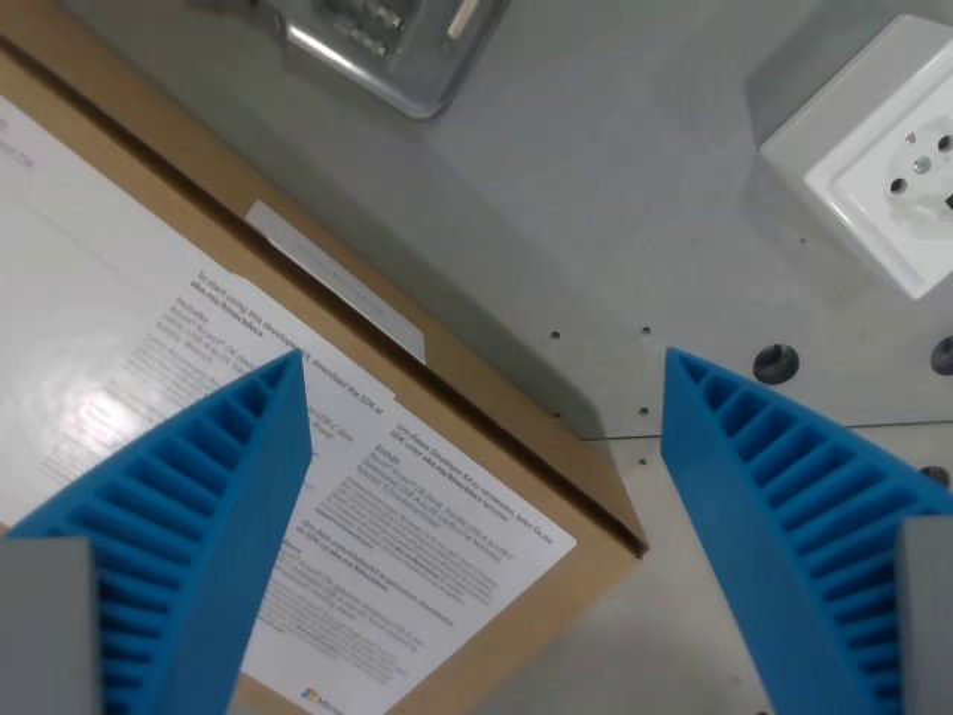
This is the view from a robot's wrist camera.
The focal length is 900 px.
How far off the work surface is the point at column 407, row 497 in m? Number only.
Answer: 0.060
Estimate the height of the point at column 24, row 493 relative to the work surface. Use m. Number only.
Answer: 0.056
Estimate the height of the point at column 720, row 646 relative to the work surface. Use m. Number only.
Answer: 0.000
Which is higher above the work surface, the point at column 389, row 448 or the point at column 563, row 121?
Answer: point at column 389, row 448
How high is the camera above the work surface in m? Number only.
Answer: 0.328
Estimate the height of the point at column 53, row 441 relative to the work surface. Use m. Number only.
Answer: 0.056
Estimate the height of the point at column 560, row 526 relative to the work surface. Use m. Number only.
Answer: 0.061
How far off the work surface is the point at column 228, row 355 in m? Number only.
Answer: 0.059
